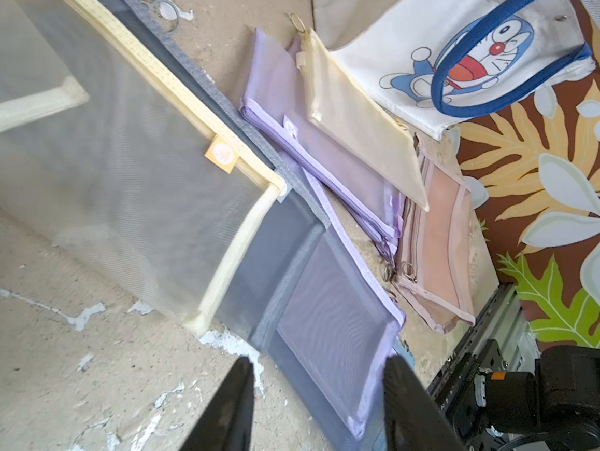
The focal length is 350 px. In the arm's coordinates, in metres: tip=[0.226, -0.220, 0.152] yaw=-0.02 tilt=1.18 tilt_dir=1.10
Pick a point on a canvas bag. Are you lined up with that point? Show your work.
Canvas bag: at (416, 8)
Going straight down, the gripper lands at: (122, 382)
Offset right in the image ≈ 0.159 m
Offset up in the image ≈ 0.319 m
Image right, in the arm's axes = (cos(yaw), sin(yaw)) = (cos(-0.02), sin(-0.02)) = (1.000, -0.020)
Image up, in the arm's axes = (-sin(yaw), cos(yaw)) = (0.020, 1.000)
Move = offset right · image right + offset up · image up = 0.159 · (1.000, -0.020) + 0.319 · (0.020, 1.000) = (0.165, 0.316) m
Goal = tip + move = (0.226, -0.220) + (0.165, 0.316) = (0.391, 0.096) m
Length of the move = √(0.165² + 0.316²) = 0.356 m
Lined up (within 0.02 m)? 0.356 ≥ 0.02, so no
